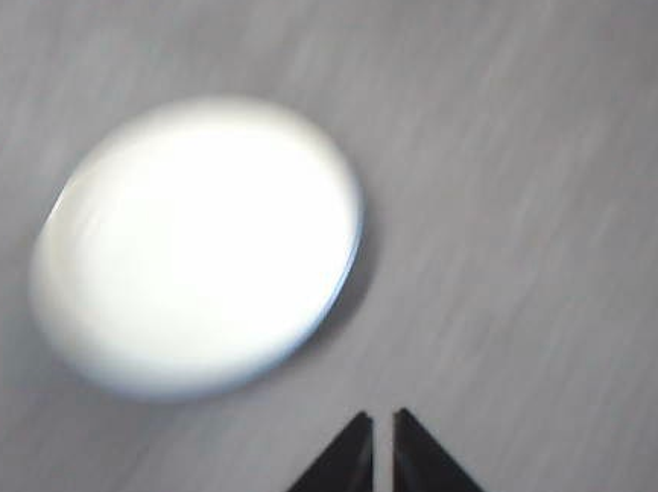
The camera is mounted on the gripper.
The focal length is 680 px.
Of the point at (408, 482) and the point at (640, 163), which sits deeper in the scene?
(1) the point at (640, 163)
(2) the point at (408, 482)
Answer:
(1)
quick q: the point at (629, 430) farther from cam than the point at (506, 269)?
(1) No
(2) Yes
Answer:
(1)
Does the point at (543, 451) sit beyond the 0.2 metres mark from the camera?
(1) Yes
(2) No
Answer:
(1)
